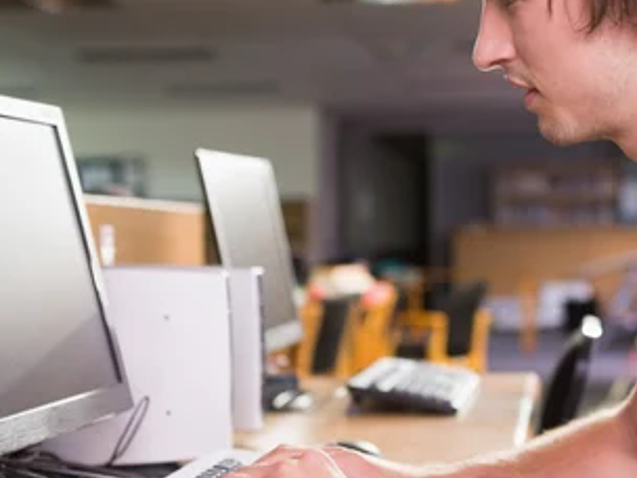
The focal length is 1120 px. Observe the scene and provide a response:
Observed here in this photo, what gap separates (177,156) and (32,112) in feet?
39.1

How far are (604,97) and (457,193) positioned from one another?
14.7m

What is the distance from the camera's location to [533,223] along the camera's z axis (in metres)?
14.7

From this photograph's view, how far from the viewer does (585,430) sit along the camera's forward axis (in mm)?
1366

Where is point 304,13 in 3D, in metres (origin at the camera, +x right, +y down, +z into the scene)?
(-0.09, -1.53, 7.66)

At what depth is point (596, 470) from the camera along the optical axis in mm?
1315

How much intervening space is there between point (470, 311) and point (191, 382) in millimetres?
4912

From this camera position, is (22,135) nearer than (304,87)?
Yes

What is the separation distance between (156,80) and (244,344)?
919 cm

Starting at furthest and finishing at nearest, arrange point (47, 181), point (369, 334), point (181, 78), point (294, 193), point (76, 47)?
1. point (294, 193)
2. point (181, 78)
3. point (76, 47)
4. point (369, 334)
5. point (47, 181)

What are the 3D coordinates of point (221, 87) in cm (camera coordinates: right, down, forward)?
(-95, -150, 1121)

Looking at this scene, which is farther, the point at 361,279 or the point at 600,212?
the point at 600,212

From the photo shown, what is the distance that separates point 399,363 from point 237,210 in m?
0.50

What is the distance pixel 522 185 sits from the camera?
14.9 meters

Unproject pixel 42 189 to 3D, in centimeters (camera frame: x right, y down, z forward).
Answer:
(-31, -6, 131)

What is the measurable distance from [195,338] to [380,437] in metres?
0.39

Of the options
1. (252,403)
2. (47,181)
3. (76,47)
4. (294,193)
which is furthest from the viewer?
(294,193)

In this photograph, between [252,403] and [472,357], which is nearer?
[252,403]

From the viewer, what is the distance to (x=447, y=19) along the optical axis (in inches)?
310

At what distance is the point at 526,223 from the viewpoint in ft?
48.3

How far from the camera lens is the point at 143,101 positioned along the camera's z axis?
1219 centimetres

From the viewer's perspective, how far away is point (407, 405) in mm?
2076

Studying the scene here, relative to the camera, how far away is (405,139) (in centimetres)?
1880
